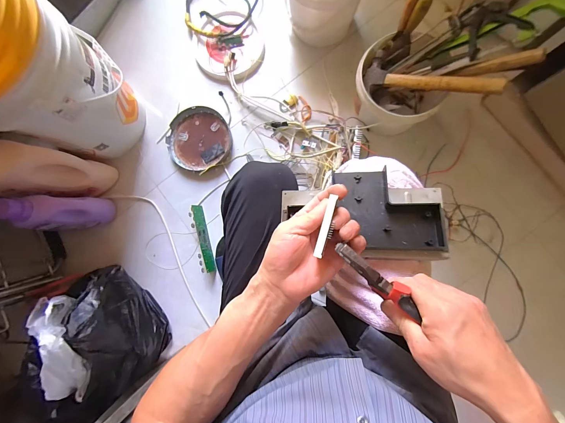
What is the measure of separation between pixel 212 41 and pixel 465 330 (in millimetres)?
956

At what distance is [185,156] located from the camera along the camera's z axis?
838 millimetres

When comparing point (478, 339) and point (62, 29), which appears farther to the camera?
point (62, 29)

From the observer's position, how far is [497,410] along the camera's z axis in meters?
0.22

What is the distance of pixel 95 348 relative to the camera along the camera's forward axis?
1.942 ft

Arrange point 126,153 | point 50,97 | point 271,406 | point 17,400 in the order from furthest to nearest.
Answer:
point 126,153 > point 17,400 > point 50,97 > point 271,406

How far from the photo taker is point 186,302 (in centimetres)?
80.7

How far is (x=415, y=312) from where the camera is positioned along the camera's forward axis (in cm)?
26.8

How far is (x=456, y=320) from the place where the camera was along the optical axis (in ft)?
0.79

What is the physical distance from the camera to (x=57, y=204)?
0.67 m

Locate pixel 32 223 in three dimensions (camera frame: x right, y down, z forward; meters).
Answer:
(-0.598, 0.029, 0.640)

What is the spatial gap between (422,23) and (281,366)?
938mm

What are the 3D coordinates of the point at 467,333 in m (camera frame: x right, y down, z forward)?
(0.166, 0.110, 0.237)

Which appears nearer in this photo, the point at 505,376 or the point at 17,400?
the point at 505,376

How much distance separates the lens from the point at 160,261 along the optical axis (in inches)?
32.34

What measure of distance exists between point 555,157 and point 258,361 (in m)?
0.88

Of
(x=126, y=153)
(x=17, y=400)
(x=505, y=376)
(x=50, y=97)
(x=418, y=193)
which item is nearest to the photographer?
(x=505, y=376)

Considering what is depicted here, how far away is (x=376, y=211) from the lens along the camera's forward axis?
15.39 inches

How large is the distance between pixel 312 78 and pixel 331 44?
118 mm

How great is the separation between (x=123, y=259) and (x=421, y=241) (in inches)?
33.01

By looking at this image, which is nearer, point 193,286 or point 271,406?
point 271,406

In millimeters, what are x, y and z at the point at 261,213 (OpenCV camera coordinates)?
(-33, 4, 421)

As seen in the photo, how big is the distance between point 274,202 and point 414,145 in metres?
0.58
